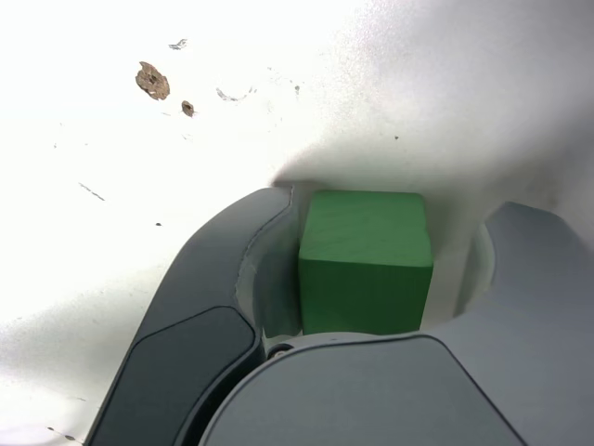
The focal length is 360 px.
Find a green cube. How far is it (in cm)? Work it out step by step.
Pixel: (367, 260)
Opposite edges: (299, 262), (432, 262)
Apparent size = 432 - 299 = 133 px
Actual size ≈ 3.9 cm
Depth = focal length × actual size / apparent size = 360 × 3.9 / 133 = 10.6 cm
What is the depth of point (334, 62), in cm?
11.2
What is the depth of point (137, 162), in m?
0.147
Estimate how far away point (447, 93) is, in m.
0.112
